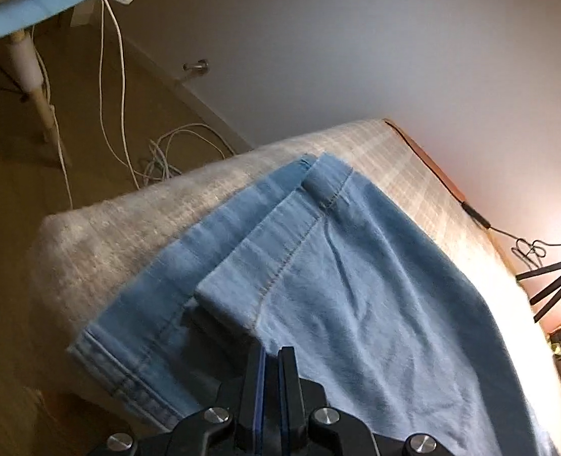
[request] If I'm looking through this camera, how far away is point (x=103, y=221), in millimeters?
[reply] ~162 millimeters
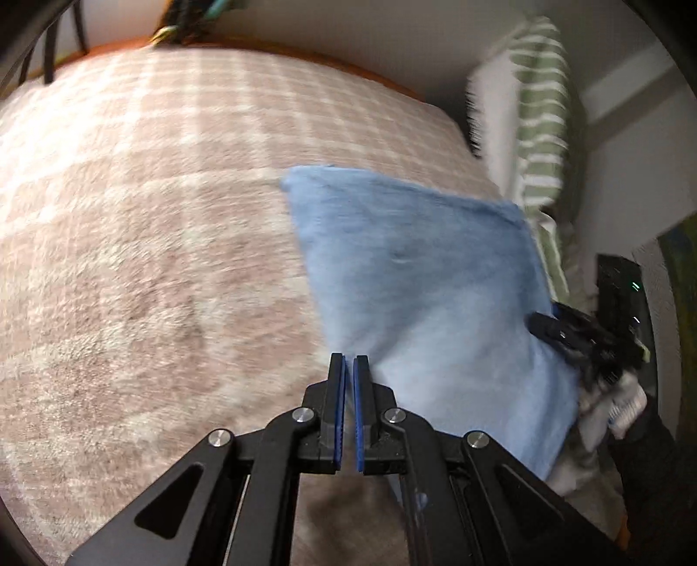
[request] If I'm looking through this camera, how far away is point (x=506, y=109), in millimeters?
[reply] ~393 millimeters
